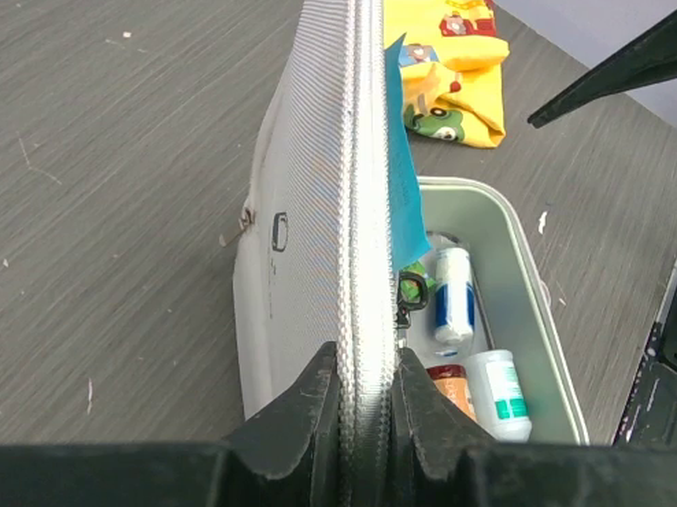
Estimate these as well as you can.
To reach the white bottle seen at (494, 381), the hand has to go right.
